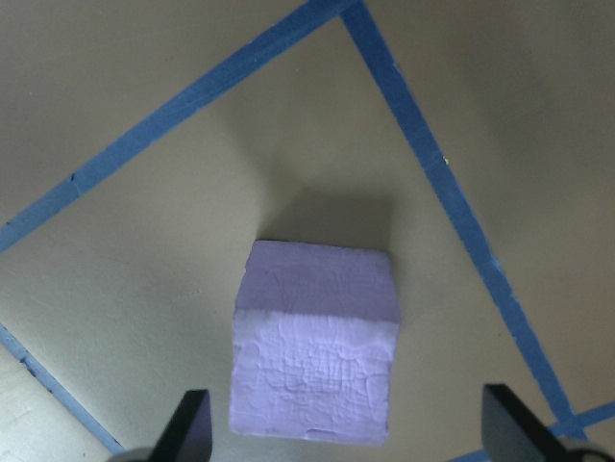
### Tell me if point (24, 402) is farther away than point (428, 91). (Y/N)
Y

### camera to point (277, 170) distance pls
Use cm.
19.0

### Can you estimate how far point (176, 89) is from point (277, 170)? Use cm.
5.2

### So how far away from us is point (591, 200) in this picture? Use cm.
18.5

